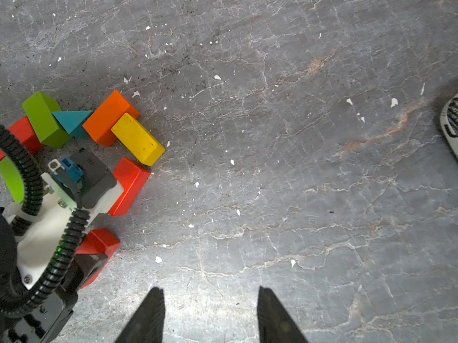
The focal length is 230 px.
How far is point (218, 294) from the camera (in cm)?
26.7
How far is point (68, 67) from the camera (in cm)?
33.1
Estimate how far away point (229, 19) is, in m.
0.31
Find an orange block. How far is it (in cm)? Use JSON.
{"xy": [116, 106], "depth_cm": 28.1}
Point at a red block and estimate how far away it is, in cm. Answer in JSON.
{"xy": [130, 173], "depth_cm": 26.8}
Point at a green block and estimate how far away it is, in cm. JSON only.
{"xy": [38, 106], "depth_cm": 29.5}
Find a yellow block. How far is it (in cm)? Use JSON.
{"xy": [137, 139], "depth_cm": 27.3}
